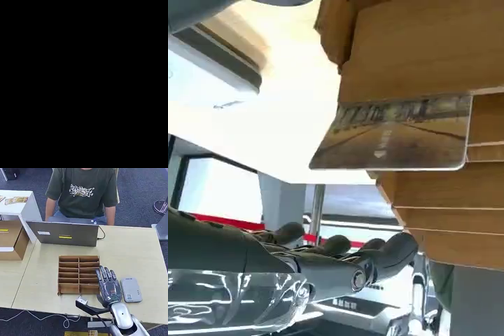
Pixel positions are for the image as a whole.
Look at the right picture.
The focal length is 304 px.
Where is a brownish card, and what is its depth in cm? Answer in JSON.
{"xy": [395, 133], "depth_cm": 11.1}
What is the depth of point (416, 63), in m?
0.12
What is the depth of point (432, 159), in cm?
9.5
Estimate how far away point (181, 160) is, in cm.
368.0
